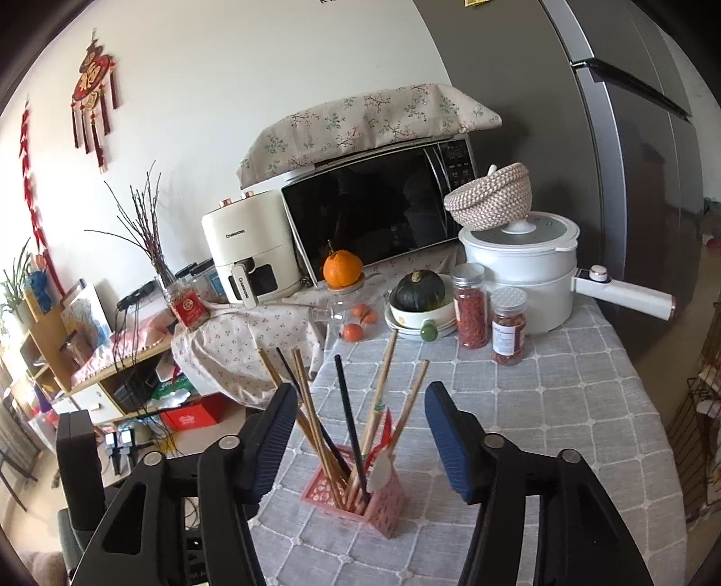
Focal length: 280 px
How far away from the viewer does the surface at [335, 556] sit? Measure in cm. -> 24cm
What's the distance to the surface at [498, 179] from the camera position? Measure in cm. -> 36cm
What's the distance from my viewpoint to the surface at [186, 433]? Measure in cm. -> 93cm
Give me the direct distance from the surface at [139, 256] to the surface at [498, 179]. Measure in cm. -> 119cm
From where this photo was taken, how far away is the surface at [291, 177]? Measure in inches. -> 21in
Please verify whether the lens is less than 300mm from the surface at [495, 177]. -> no
